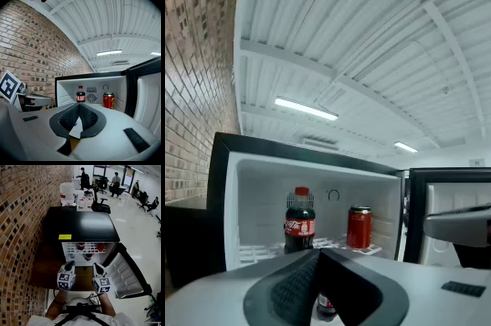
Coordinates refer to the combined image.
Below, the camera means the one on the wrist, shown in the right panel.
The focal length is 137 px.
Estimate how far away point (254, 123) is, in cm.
331.2
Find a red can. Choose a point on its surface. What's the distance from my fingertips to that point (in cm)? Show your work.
Where the fingertips would meet: at (325, 241), depth ≈ 11.0 cm
Red can: at (359, 227), depth ≈ 33.1 cm
Ahead = object depth - fingertip depth = 33.1 - 11.0 = 22.1 cm
Right of the fingertips ≈ 10.4 cm
Down from the fingertips ≈ 7.1 cm
Straight-line distance = √(ahead² + right² + down²) = √(22.1² + 10.4² + 7.1²) = 25.4 cm
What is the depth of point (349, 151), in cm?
454.1
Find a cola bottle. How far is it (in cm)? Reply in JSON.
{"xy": [299, 221], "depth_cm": 24.7}
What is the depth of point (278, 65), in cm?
158.5
